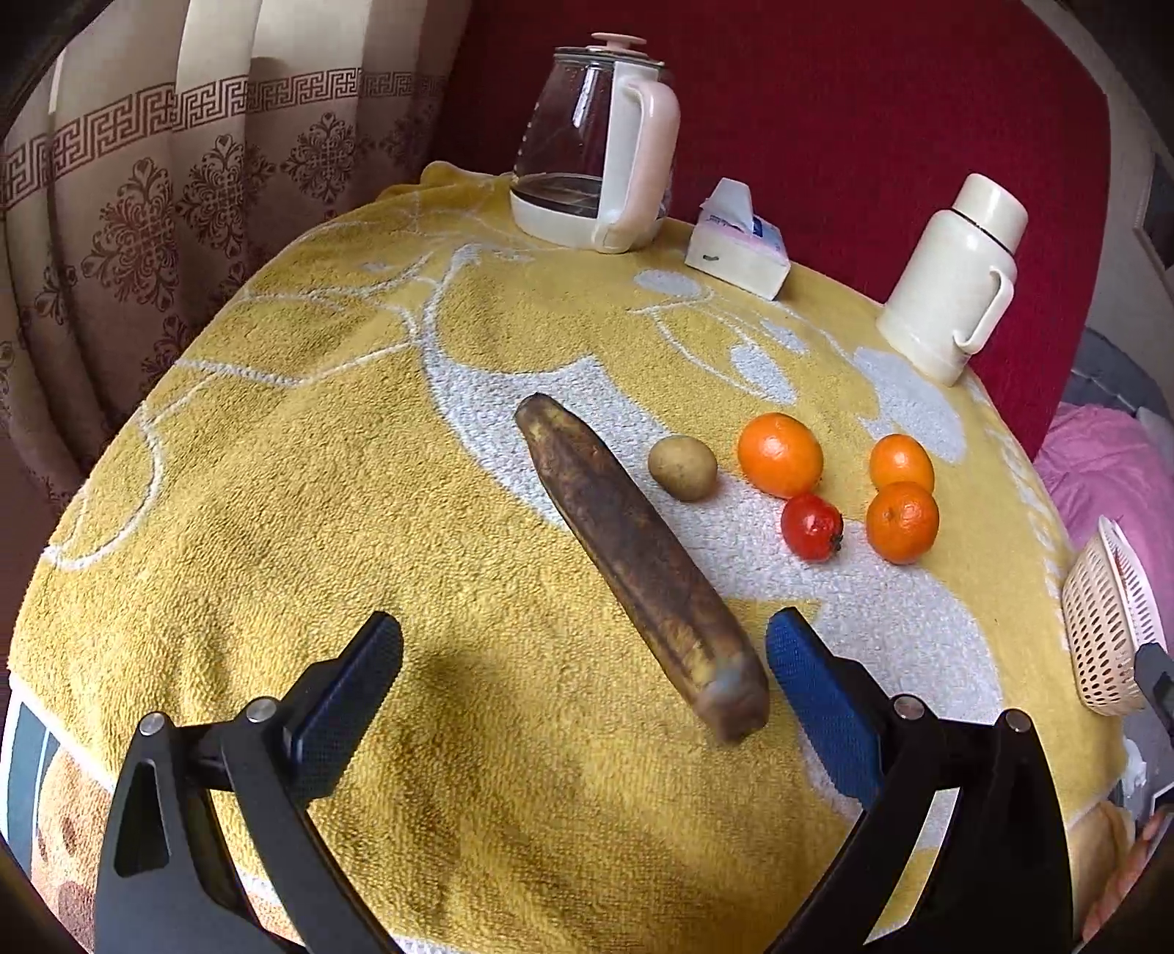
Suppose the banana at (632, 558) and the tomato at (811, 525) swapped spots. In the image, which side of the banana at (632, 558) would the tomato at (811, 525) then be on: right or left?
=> left
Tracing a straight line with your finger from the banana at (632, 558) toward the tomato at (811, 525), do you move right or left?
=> right
